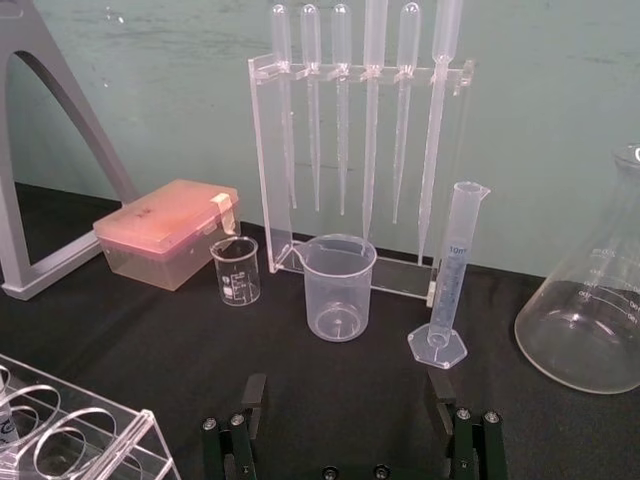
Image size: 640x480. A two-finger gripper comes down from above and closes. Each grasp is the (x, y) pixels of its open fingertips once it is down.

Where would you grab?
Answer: [[284, 284], [388, 284]]

